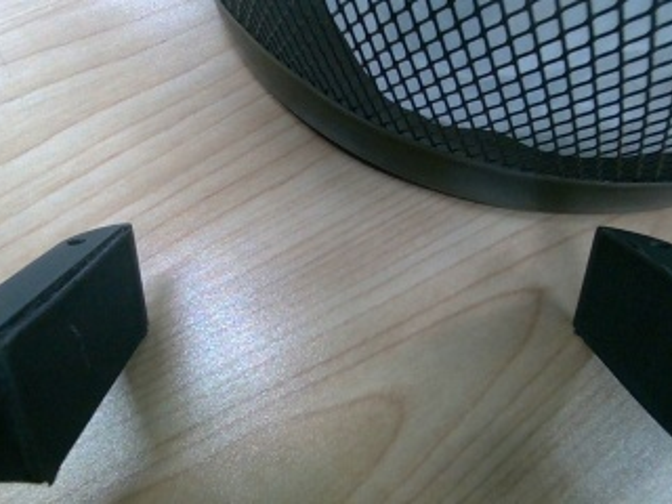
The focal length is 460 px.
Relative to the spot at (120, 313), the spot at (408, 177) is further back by 0.033 m.
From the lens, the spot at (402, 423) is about 0.090 m away.
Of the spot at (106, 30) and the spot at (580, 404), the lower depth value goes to the spot at (580, 404).
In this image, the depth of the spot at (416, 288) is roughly 0.101 m.
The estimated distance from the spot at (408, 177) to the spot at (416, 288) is 0.027 m.
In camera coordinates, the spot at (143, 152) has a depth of 0.113 m.
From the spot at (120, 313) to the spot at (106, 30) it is 0.095 m.
